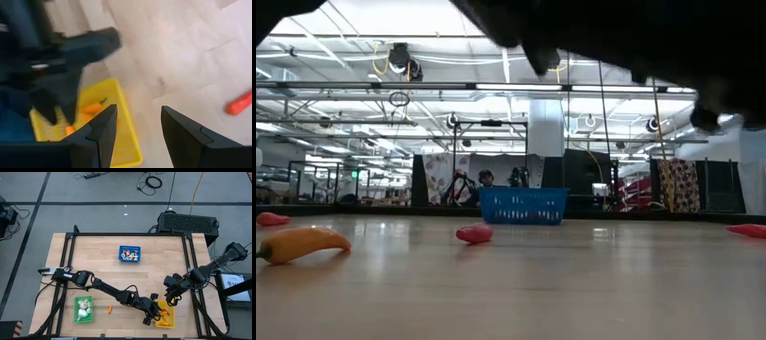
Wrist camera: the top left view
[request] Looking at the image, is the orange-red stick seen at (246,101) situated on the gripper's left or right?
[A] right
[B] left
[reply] A
